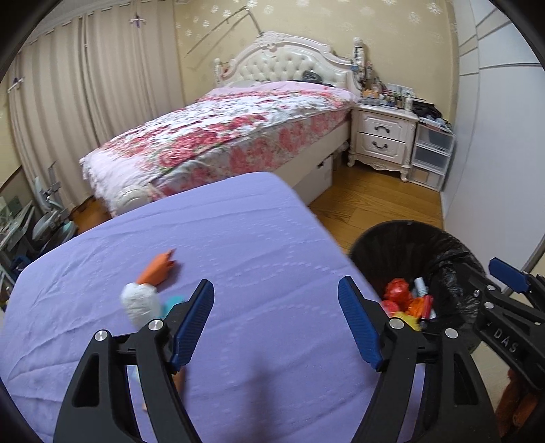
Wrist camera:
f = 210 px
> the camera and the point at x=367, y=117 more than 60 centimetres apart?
Yep
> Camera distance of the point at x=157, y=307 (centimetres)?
The depth is 15.7 centimetres.
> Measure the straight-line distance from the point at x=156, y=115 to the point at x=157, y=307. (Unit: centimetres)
It comes to 301.7 centimetres.
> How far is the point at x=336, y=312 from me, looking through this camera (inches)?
Looks like 6.2 inches.
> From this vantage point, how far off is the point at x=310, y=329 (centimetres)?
That's 15.0 centimetres.
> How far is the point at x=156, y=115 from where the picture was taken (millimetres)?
I'd say 2196 millimetres.
